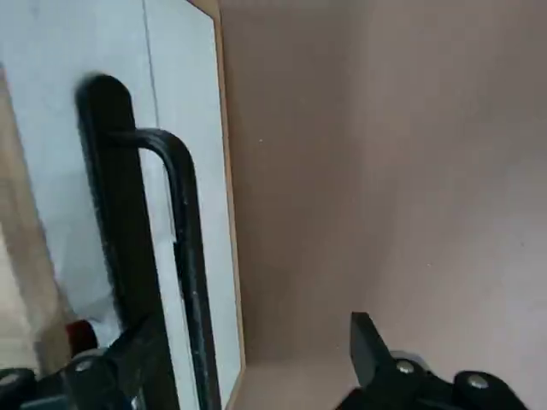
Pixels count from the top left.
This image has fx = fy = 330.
- How do the spot at pixel (467, 84) and the spot at pixel (237, 349) compare, which is closer to the camera?
- That would be the spot at pixel (467, 84).
- How far does the spot at pixel (361, 320) lie from the point of view of this shot in inches?
- Roughly 5.1 inches from the viewpoint.
- Range to the spot at pixel (311, 80) in inches?
- 10.2 inches or so.
- What's the z-distance of the spot at pixel (98, 213) from the camera in inches?
- 5.1 inches from the camera.
- Work out how far the spot at pixel (81, 228) is from the camera's viewpoint. (in inches)
- About 4.8 inches from the camera.
- Is the spot at pixel (74, 192) at less than 7 inches from the camera? Reply YES or NO.
- YES.
